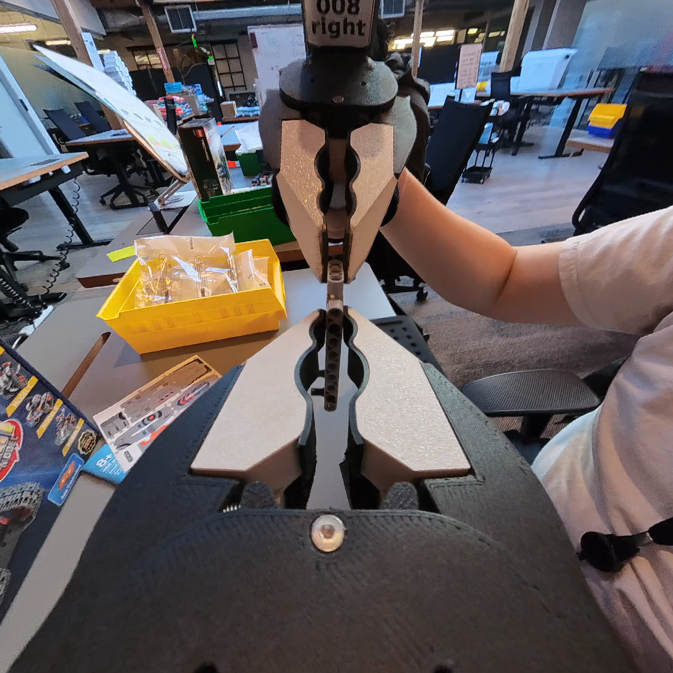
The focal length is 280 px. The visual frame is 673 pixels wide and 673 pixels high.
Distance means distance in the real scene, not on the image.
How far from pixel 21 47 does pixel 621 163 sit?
8294 millimetres

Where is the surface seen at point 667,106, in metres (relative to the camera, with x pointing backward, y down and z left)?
(-1.142, -0.929, -1.340)

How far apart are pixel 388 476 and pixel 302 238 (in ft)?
0.373

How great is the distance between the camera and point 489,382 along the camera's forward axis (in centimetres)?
55.1

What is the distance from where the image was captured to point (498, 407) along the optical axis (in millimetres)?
511

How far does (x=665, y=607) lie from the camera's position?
22.6 centimetres

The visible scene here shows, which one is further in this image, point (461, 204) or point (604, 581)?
point (461, 204)

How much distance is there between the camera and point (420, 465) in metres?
0.065

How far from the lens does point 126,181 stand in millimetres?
3572

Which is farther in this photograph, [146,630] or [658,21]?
[658,21]

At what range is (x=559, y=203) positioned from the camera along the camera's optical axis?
284.3cm

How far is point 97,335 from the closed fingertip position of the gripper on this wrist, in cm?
64.9

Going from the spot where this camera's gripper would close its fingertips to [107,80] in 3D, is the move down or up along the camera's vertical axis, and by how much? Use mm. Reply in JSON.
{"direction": "up", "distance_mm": 948}

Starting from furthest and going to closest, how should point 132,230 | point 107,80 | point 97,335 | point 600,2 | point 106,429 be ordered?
point 600,2, point 107,80, point 132,230, point 97,335, point 106,429

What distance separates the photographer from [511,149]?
4.712 m

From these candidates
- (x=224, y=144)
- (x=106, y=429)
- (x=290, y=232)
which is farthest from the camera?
(x=224, y=144)

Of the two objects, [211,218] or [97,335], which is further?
[211,218]

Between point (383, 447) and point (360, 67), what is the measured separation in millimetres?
223

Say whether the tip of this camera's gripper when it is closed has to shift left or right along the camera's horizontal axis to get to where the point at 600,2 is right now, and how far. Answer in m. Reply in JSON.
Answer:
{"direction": "right", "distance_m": 4.035}

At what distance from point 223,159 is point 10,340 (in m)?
1.813

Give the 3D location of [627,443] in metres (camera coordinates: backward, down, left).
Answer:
(-0.262, 0.100, -0.271)

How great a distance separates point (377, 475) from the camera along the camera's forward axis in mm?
71

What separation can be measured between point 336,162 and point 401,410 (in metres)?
0.174

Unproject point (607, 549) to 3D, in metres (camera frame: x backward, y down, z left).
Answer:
(-0.261, 0.196, -0.251)

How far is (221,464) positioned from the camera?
0.215 feet

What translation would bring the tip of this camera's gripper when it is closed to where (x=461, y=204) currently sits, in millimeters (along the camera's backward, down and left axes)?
(-2863, -1395, -1335)

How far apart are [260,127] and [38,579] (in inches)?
18.22
